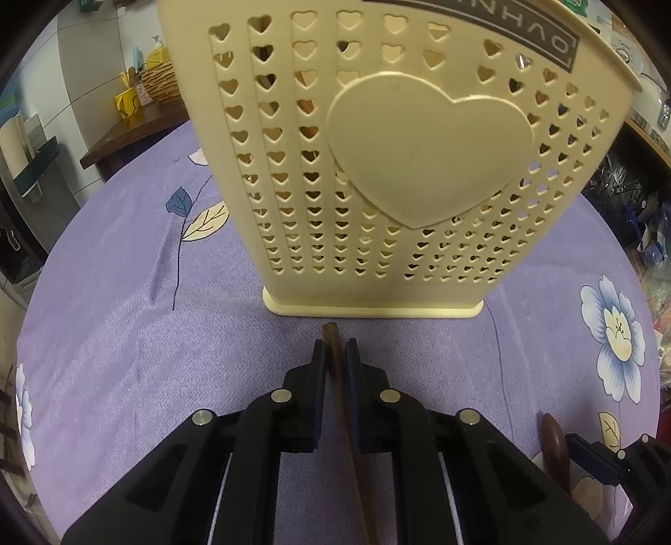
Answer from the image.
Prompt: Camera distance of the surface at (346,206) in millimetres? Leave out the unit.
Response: 88

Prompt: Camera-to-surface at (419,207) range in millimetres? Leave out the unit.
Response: 86

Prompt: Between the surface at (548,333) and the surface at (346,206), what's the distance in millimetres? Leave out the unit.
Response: 164

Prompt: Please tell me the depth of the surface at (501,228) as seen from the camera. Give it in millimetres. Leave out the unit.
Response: 89

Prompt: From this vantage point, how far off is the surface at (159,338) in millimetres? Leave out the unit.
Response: 126

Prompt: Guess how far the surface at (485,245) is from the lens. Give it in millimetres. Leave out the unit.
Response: 100

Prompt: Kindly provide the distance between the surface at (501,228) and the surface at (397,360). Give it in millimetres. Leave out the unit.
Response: 82

